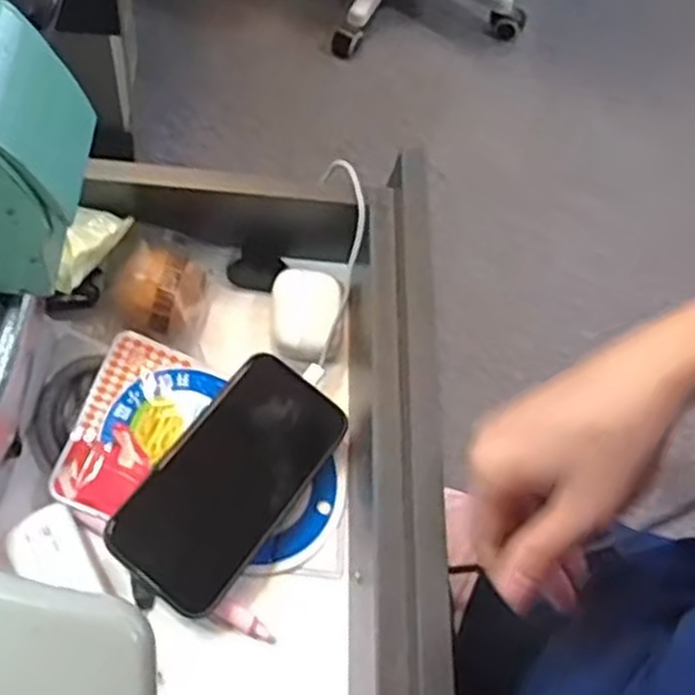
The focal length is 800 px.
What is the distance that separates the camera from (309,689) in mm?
439

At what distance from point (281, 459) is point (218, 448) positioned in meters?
0.037

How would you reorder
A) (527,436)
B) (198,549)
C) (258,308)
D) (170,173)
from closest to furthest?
(527,436)
(198,549)
(170,173)
(258,308)

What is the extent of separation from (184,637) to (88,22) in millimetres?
830

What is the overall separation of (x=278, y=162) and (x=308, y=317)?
3.297ft

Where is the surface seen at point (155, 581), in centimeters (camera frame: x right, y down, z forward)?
(-10.4, 12.4, 42.5)

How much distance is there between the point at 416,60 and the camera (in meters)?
1.661

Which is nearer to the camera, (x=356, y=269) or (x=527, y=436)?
(x=527, y=436)

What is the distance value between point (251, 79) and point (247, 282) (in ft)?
3.713

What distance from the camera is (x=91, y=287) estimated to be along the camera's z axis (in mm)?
493

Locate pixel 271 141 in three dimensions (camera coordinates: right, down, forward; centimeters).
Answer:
(-14.7, -39.4, 149.7)

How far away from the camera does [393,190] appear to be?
507 mm

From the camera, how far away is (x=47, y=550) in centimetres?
41.2

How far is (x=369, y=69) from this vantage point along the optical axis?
1.620 meters

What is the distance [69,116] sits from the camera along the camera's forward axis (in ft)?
1.121

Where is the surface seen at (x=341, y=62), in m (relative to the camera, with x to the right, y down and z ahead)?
(-0.017, -0.581, 1.610)

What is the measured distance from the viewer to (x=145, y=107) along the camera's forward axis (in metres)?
1.445

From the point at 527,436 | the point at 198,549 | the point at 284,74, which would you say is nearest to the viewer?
the point at 527,436

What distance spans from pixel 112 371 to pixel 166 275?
0.068 meters

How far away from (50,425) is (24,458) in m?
0.026

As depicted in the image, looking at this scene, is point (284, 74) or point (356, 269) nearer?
point (356, 269)

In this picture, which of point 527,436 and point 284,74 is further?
point 284,74

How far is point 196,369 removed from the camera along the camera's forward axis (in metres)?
0.486
